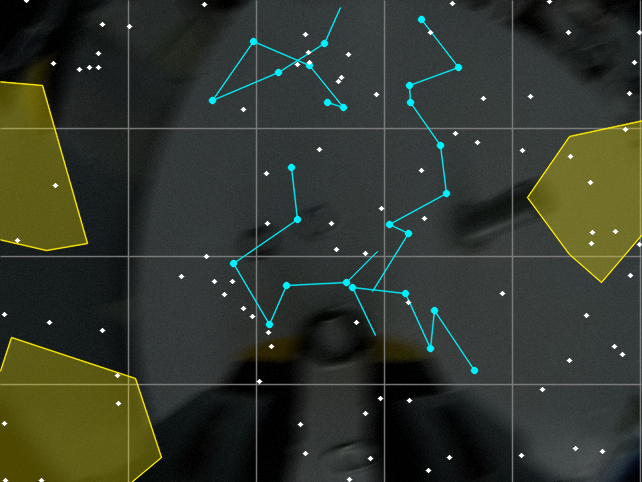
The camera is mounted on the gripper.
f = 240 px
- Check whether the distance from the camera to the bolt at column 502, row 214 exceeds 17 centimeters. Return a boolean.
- False
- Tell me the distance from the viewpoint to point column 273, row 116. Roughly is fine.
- Close to 15 centimeters.
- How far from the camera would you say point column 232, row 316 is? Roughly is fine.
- I'd say 13 centimeters.
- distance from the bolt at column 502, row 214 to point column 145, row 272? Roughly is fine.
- Roughly 22 centimeters.
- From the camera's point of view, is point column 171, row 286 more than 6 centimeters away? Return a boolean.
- True
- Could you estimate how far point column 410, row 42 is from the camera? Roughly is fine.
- I'd estimate 16 centimeters.
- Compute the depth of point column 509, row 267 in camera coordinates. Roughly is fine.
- Looks like 12 centimeters.
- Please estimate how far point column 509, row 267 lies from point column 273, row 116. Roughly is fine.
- Looks like 20 centimeters.
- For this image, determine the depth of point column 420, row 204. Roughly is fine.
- 13 centimeters, roughly.
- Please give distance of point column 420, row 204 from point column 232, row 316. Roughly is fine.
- ~13 centimeters
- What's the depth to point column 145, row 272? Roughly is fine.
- Approximately 13 centimeters.
